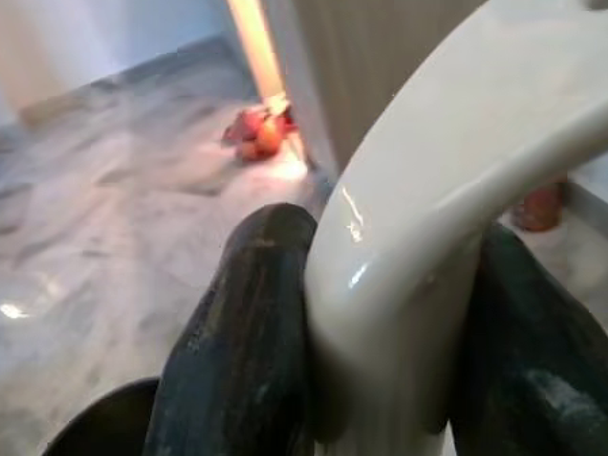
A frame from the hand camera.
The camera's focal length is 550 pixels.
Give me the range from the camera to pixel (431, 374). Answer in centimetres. 6.6
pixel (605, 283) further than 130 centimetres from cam nope
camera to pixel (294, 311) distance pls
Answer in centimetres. 6.5
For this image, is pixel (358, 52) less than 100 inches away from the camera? yep
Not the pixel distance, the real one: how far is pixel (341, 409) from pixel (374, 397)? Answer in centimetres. 0.5
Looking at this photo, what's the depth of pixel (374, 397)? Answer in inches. 2.6
